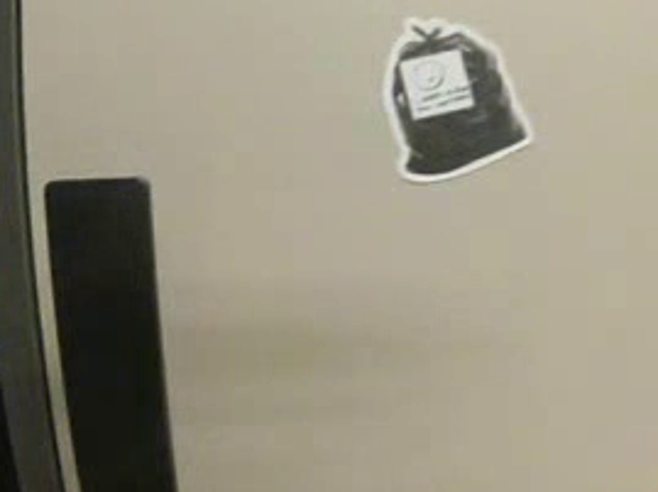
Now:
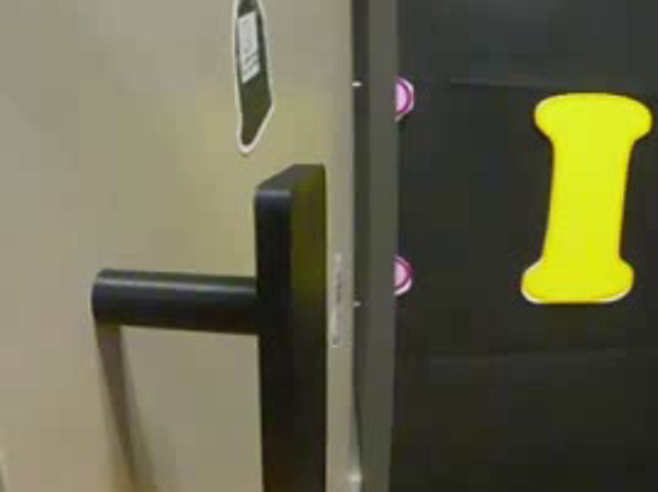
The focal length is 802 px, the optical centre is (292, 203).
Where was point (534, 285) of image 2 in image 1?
out of view
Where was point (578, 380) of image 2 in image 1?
out of view
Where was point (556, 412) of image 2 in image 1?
out of view
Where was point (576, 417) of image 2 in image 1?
out of view
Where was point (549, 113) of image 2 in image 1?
out of view
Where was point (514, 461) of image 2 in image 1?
out of view
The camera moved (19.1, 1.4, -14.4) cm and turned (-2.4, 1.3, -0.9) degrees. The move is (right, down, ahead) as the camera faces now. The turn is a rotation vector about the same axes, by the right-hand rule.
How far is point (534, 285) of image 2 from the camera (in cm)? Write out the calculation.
Match in image 1: out of view, so can't triangulate
Depth by eye: about 89.1 cm
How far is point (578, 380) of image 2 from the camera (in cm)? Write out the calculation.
Match in image 1: out of view, so can't triangulate
Depth by eye: about 90.3 cm
